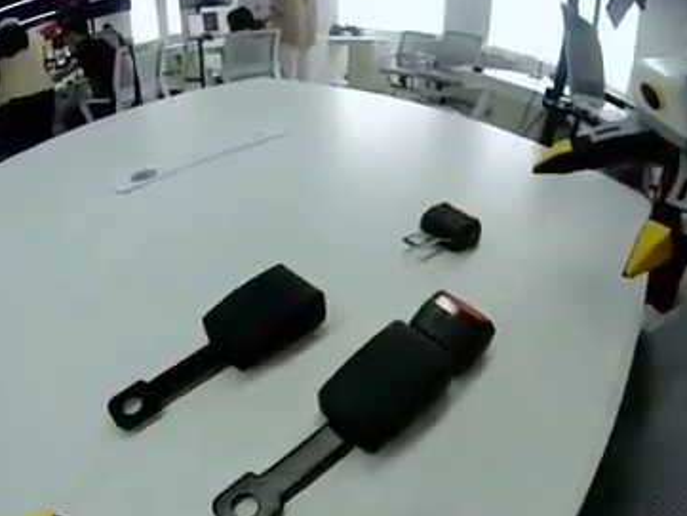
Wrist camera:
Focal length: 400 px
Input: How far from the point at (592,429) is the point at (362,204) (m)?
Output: 0.312
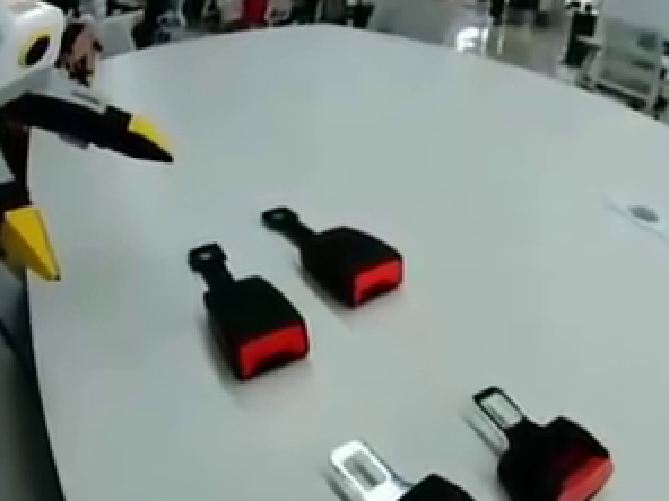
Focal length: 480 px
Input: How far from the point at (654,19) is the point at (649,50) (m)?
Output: 1.769
